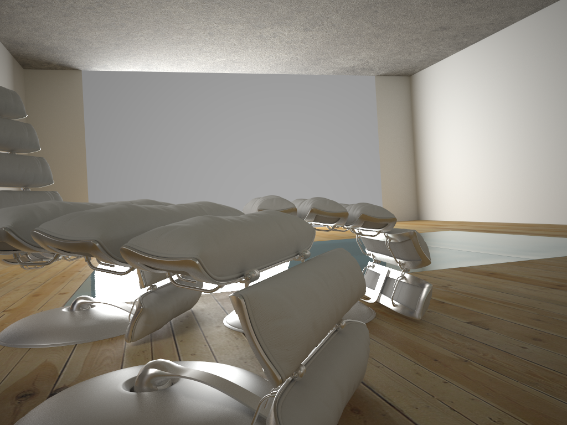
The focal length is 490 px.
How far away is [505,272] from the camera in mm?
2465

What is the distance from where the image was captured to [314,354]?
854 millimetres

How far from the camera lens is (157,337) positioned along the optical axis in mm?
1588

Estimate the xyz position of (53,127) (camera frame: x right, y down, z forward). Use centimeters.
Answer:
(-319, -98, 681)

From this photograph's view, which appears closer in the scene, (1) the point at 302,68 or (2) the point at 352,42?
(2) the point at 352,42

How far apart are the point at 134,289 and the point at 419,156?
6488 millimetres

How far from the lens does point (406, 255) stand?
1.63 m

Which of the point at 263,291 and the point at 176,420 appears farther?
the point at 176,420

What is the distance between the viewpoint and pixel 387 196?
26.9ft

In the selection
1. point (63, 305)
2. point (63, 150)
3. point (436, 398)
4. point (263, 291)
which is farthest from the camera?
point (63, 150)

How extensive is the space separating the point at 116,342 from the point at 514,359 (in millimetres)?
1149

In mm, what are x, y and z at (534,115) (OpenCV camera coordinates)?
(2951, -963, 5769)

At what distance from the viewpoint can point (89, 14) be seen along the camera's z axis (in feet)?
16.4

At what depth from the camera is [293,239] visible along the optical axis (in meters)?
1.01

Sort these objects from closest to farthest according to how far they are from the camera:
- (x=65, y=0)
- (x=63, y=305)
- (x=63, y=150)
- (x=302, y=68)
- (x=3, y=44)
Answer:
(x=63, y=305) → (x=65, y=0) → (x=3, y=44) → (x=63, y=150) → (x=302, y=68)

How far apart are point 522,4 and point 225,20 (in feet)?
10.7

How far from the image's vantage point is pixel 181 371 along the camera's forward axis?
3.15 ft

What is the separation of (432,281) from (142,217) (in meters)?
1.83

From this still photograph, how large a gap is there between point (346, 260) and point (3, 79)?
19.5 ft

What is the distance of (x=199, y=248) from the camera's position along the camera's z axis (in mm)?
651

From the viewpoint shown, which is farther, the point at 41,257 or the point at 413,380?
the point at 41,257

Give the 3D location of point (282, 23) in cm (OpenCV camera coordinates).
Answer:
(-1, -198, 557)

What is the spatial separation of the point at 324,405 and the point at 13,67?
22.1 ft
